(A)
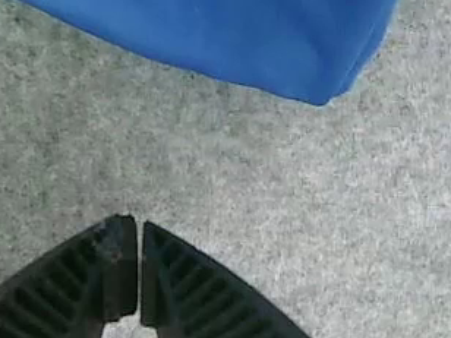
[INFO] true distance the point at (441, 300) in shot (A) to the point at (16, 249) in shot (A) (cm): 17.8
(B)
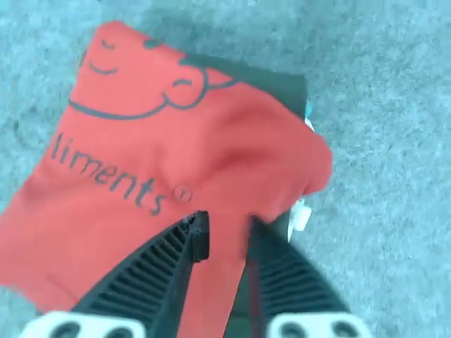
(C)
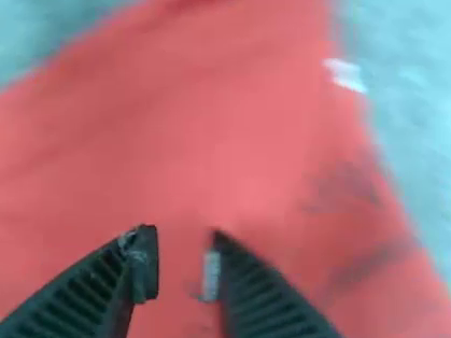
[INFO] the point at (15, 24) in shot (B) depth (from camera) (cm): 23.0
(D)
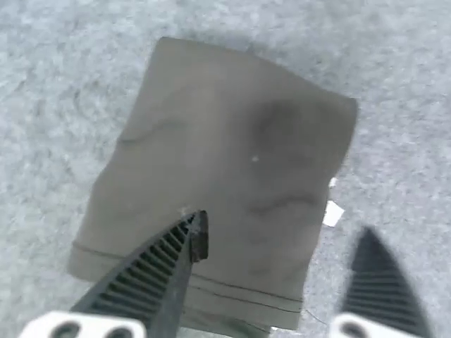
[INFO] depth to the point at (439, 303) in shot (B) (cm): 29.8
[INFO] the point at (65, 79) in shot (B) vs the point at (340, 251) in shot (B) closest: point at (65, 79) in shot (B)
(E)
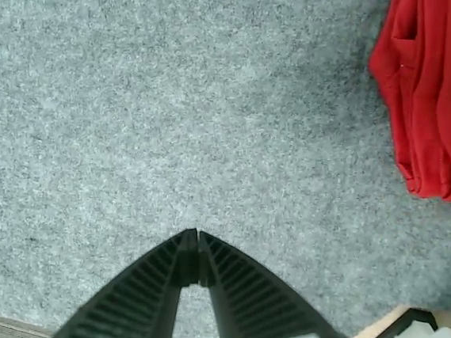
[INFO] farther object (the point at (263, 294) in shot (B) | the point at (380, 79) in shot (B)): point at (380, 79) in shot (B)
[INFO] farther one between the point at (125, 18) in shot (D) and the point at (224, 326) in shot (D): point at (125, 18) in shot (D)
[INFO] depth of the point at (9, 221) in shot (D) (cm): 24.9
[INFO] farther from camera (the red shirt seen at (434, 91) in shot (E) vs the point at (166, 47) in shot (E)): point at (166, 47) in shot (E)
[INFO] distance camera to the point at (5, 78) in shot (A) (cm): 22.6
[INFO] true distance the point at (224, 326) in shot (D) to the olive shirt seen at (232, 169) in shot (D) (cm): 10.2
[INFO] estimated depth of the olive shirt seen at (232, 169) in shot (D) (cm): 22.1
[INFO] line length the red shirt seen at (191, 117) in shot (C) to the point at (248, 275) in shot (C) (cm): 7.7
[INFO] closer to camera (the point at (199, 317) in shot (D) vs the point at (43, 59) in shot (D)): point at (199, 317) in shot (D)
